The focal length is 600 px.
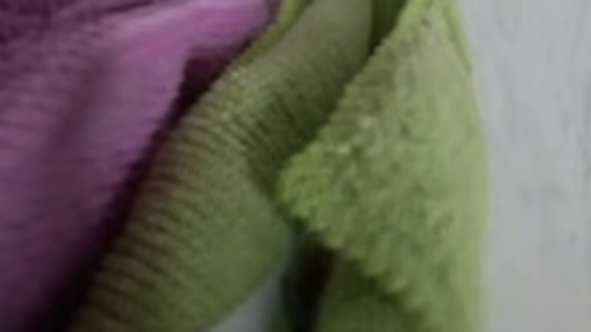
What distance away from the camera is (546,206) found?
0.330m

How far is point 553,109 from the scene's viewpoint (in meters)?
0.272

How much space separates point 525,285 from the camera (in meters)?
0.403

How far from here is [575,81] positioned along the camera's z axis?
10.12 inches

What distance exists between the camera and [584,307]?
0.416m

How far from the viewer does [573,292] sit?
15.80 inches

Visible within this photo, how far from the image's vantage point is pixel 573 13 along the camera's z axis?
231 mm

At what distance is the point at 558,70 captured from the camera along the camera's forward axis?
254 millimetres
